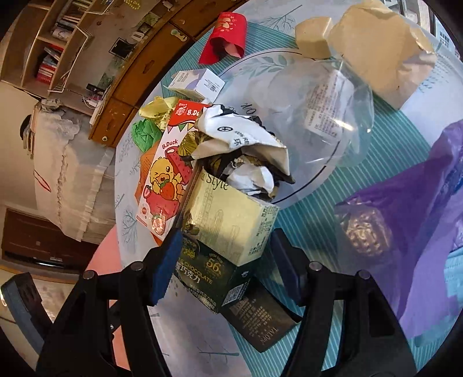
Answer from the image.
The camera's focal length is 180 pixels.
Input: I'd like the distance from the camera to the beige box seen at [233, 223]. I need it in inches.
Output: 4.1
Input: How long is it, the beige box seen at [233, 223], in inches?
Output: 2.4
